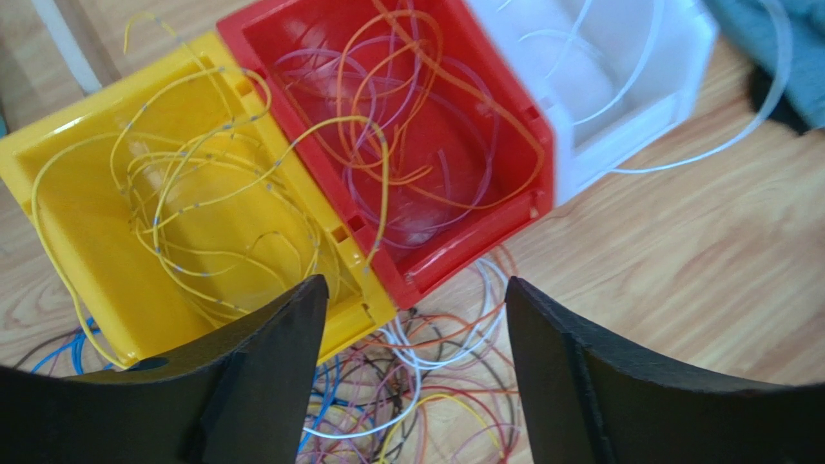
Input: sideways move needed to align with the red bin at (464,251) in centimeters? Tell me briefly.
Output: 2.8 centimeters to the right, more or less.
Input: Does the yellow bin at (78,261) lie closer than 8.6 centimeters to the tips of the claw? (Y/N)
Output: N
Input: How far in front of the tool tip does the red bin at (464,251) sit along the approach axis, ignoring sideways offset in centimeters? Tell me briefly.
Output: The red bin at (464,251): 7.6 centimeters.
